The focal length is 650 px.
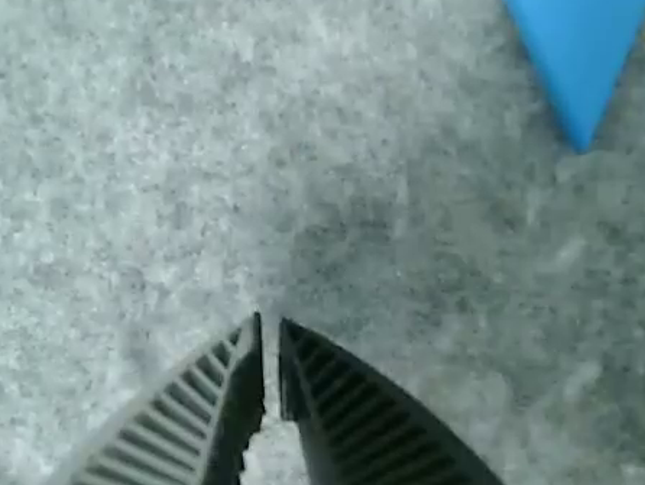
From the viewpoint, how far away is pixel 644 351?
12.1 cm

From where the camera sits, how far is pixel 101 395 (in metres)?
0.139

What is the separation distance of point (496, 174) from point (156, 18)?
71 mm

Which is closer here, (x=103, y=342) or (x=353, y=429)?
(x=353, y=429)

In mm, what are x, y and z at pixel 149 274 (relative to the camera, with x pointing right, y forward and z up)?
(-35, 134, -7)

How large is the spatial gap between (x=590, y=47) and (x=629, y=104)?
0.050ft

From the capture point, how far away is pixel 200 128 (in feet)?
0.424

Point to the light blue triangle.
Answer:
(587, 6)

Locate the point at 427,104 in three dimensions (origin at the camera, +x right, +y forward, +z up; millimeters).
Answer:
(20, 122, 26)

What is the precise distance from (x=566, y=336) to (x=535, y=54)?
2.04 inches

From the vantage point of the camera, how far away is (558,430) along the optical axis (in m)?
0.125

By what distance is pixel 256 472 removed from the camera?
13.5cm

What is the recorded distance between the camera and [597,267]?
0.396ft

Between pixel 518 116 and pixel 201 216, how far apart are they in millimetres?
64

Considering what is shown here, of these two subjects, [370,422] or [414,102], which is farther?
[414,102]

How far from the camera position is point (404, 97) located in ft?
0.402

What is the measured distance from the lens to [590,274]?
0.397ft

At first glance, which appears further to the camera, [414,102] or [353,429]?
[414,102]
